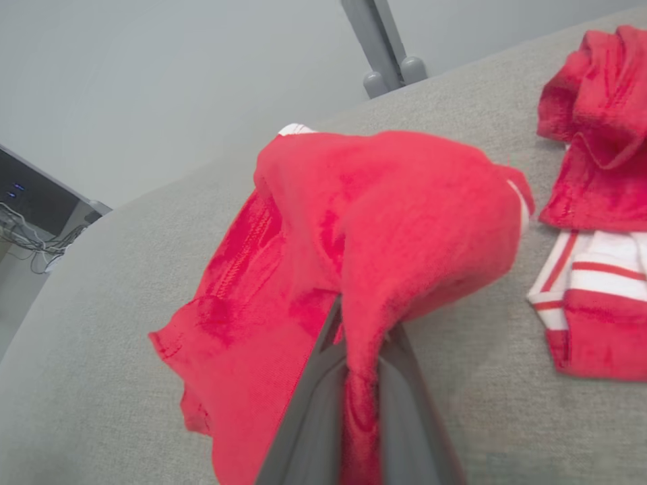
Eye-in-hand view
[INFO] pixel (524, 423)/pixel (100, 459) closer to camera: pixel (524, 423)
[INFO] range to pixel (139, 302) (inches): 12.9
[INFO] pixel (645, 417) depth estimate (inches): 3.9
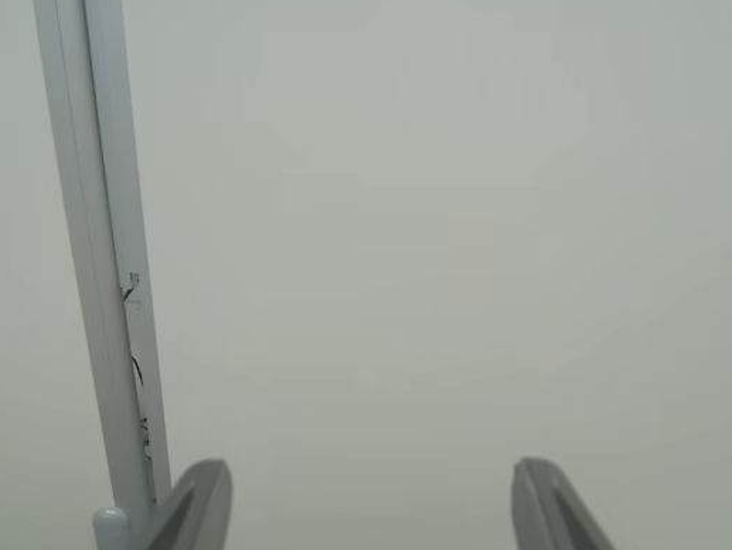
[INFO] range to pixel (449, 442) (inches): 26.9
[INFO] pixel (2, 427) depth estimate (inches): 27.7
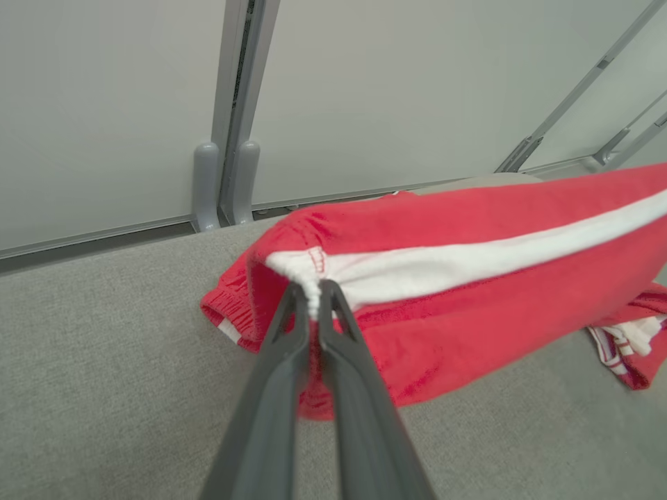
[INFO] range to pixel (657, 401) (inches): 15.0
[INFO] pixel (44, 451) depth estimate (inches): 6.3
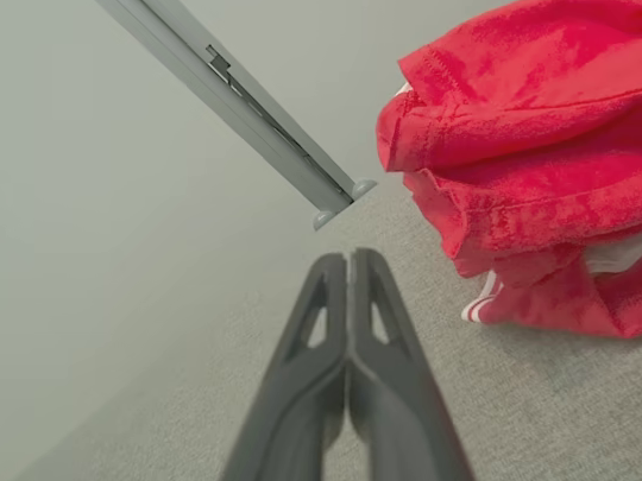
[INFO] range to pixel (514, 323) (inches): 9.6
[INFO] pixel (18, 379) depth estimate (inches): 38.1
